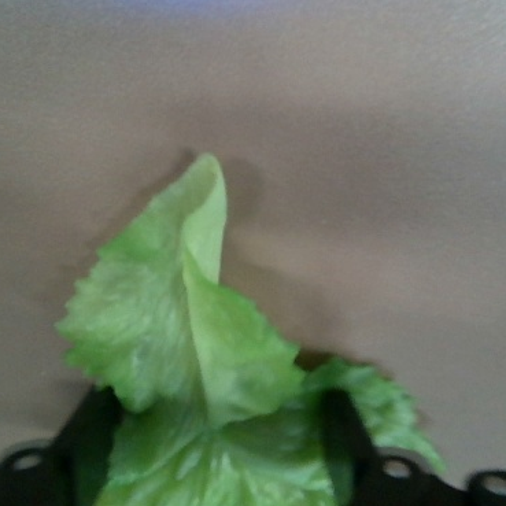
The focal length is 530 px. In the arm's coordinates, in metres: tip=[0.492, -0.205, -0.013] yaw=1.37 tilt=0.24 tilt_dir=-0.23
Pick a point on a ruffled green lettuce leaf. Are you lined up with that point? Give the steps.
Ruffled green lettuce leaf: at (209, 417)
Spot straight below the gripper: (224, 411)
Gap right in the picture ≈ -0.002 m
Gap up in the picture ≈ 0.019 m
Picture right, in the arm's axes = (cos(yaw), sin(yaw)) = (cos(1.37), sin(1.37)) = (0.199, 0.980)
Picture up, in the arm's axes = (-sin(yaw), cos(yaw)) = (-0.980, 0.199)
Move = gap right × picture right + gap up × picture up = -0.002 × (0.199, 0.980) + 0.019 × (-0.980, 0.199) = (-0.019, 0.002) m
New position = tip + move = (0.492, -0.205) + (-0.019, 0.002) = (0.473, -0.203) m
Length of the move = √((-0.019)² + 0.002²) = 0.019 m
Lined up (within 0.02 m)? 0.019 < 0.02, so yes
